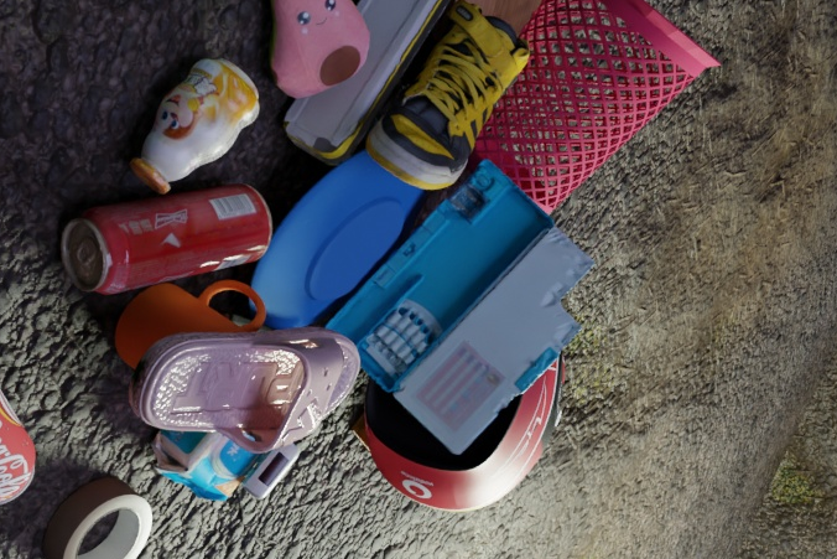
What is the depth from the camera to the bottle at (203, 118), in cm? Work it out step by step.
Edge pixels: (245, 72), (143, 181)
Real size across the view ≈ 11.4 cm
Apparent size = √((245 - 143)² + (181 - 72)²) = 149 px
Focal length ≈ 1140 px
Distance from the camera = focal length · real size / apparent size = 1140 · 11.4 / 149 = 87.2 cm
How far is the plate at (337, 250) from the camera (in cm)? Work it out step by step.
Edge pixels: (400, 180), (268, 323)
Real size across the view ≈ 18.1 cm
Apparent size = √((400 - 268)² + (323 - 180)²) = 195 px
Distance from the camera = focal length · real size / apparent size = 1140 · 18.1 / 195 = 105.8 cm
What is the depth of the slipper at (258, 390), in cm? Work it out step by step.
Edge pixels: (128, 394), (354, 384)
Real size across the view ≈ 17.9 cm
Apparent size = √((354 - 128)² + (394 - 384)²) = 226 px
Distance from the camera = focal length · real size / apparent size = 1140 · 17.9 / 226 = 90.3 cm
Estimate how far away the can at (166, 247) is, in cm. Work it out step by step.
Edge pixels: (61, 260), (269, 212)
Real size across the view ≈ 16.7 cm
Apparent size = √((269 - 61)² + (260 - 212)²) = 213 px
Distance from the camera = focal length · real size / apparent size = 1140 · 16.7 / 213 = 89.4 cm
